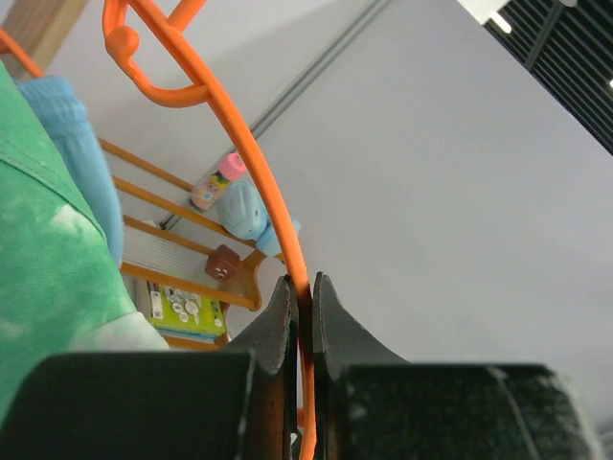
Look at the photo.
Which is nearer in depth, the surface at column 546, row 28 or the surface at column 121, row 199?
The surface at column 121, row 199
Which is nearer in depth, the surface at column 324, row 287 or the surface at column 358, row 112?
The surface at column 324, row 287
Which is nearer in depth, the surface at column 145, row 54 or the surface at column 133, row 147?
The surface at column 145, row 54
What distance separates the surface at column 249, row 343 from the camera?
7.9 centimetres
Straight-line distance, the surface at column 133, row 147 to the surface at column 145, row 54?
21.9 centimetres
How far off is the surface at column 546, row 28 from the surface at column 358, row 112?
256.9 centimetres
